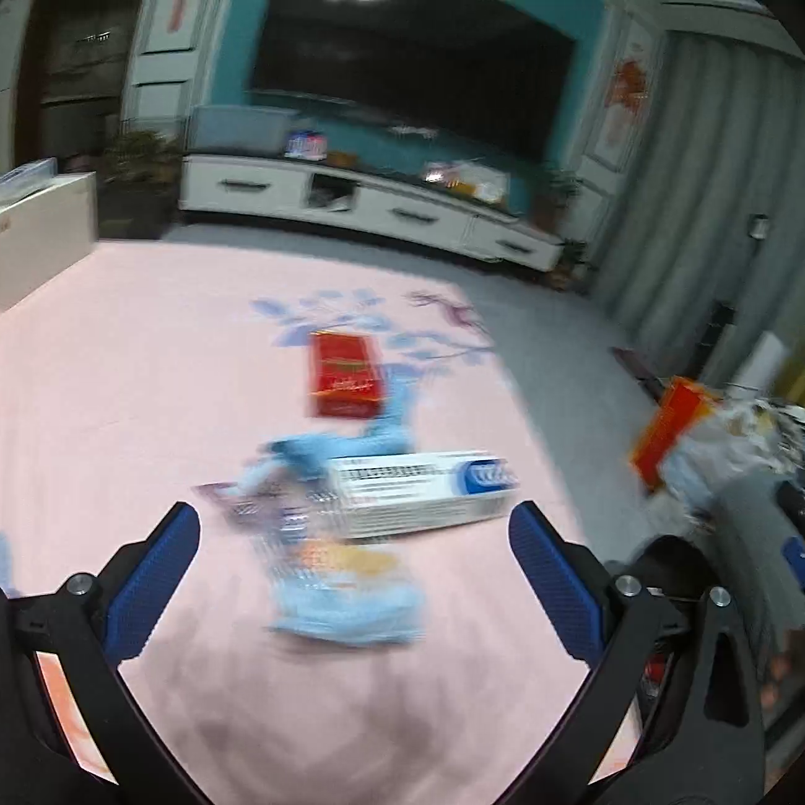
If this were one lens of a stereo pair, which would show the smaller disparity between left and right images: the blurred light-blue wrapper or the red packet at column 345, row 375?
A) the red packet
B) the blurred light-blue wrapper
A)
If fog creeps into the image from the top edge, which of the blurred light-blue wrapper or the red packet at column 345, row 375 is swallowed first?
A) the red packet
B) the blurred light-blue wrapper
A)
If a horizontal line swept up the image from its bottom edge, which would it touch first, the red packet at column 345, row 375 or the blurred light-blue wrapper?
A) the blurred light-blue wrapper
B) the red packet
A)
